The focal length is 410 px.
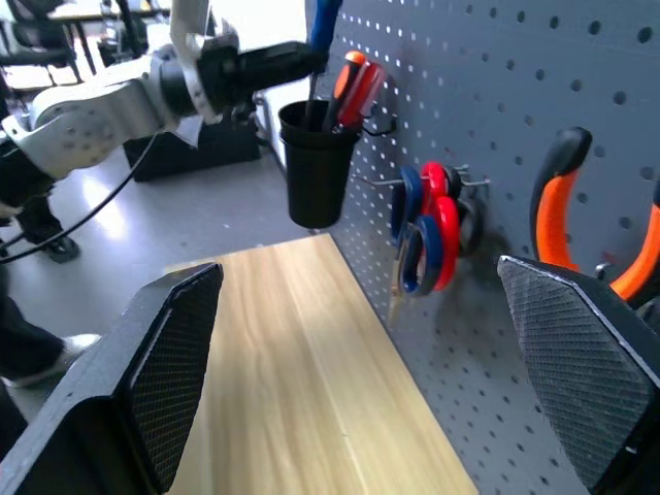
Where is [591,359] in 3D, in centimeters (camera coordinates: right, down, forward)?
(4.6, 2.0, 7.0)

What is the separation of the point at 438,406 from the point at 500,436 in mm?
102

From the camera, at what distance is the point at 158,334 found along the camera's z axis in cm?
6.8

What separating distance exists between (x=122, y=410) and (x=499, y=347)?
29.2cm

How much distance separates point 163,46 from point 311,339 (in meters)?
0.367

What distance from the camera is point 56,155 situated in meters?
0.328

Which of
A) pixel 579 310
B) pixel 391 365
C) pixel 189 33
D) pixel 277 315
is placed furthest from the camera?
pixel 277 315

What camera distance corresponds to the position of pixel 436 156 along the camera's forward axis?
1.100 ft

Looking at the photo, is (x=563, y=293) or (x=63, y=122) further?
(x=63, y=122)

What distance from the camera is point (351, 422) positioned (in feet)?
1.410

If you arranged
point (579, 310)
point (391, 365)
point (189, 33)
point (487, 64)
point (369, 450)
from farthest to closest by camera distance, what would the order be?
point (391, 365), point (369, 450), point (189, 33), point (487, 64), point (579, 310)

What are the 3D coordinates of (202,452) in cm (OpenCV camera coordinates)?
(-12.5, 21.1, 41.3)

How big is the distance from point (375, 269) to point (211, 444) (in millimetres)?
284

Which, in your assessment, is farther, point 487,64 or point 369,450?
point 369,450

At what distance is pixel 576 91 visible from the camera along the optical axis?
202mm

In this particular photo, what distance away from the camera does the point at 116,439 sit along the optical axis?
0.198 feet

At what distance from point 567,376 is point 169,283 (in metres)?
0.080

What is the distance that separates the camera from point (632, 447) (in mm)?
62

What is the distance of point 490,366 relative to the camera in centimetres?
31.9

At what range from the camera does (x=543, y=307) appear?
8.6 cm

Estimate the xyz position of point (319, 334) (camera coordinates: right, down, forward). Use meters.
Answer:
(-0.007, 0.116, 0.535)

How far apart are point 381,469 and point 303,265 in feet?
1.123

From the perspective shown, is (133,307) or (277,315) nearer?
(133,307)
